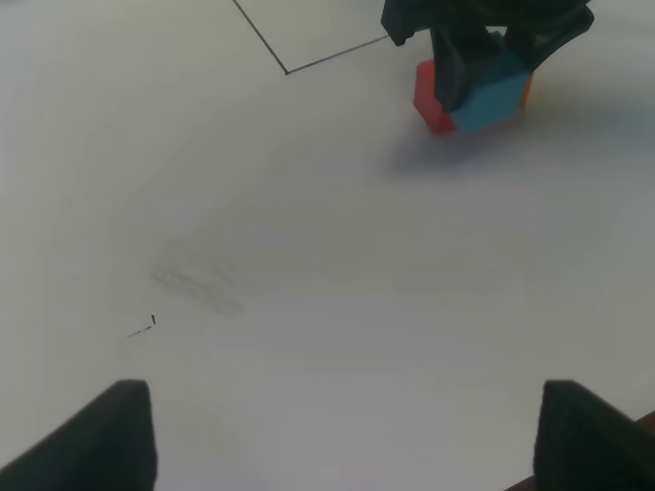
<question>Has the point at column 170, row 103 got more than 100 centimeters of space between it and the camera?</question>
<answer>No</answer>
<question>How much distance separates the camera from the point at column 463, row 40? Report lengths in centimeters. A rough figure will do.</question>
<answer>Maybe 35 centimeters.</answer>
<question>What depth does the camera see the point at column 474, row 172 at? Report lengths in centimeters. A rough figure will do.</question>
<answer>About 41 centimeters from the camera.</answer>
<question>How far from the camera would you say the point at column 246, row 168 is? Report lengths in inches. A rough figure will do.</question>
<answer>Estimated at 17 inches.</answer>
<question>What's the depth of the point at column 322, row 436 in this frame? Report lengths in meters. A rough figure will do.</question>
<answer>The point at column 322, row 436 sits about 0.32 meters away.</answer>
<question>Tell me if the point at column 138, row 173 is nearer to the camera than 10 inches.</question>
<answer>No</answer>
